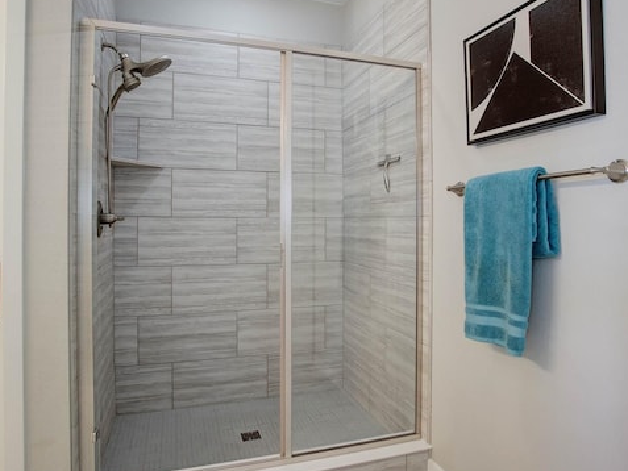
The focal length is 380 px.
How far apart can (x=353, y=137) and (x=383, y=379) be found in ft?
3.87

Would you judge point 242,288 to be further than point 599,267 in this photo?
Yes

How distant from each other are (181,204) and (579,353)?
5.66 ft

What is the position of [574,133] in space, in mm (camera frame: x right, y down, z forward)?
(763, -301, 1125)

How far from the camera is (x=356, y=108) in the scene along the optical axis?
180 cm

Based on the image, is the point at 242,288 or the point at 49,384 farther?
the point at 242,288

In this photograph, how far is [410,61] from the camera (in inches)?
73.8

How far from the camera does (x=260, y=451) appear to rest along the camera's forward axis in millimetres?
1721

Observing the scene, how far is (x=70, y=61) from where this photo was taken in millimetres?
1370

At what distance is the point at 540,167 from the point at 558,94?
0.22 metres

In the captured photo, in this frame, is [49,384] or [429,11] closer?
[49,384]

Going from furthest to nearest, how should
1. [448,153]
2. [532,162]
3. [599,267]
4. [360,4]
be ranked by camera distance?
[360,4], [448,153], [532,162], [599,267]

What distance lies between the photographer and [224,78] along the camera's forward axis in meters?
1.74

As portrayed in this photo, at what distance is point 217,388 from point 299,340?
1.83 ft

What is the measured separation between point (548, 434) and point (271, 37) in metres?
2.60

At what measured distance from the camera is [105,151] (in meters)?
1.67

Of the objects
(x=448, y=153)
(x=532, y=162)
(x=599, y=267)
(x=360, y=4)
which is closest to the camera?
(x=599, y=267)

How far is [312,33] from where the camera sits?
2671mm

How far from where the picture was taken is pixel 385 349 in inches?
74.7

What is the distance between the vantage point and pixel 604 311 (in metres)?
1.07

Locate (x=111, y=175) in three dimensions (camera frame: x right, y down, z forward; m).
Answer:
(-0.93, -0.28, 1.73)

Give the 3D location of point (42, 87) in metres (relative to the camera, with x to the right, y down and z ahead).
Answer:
(-0.87, -0.48, 1.20)

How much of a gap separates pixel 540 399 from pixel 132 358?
184 centimetres
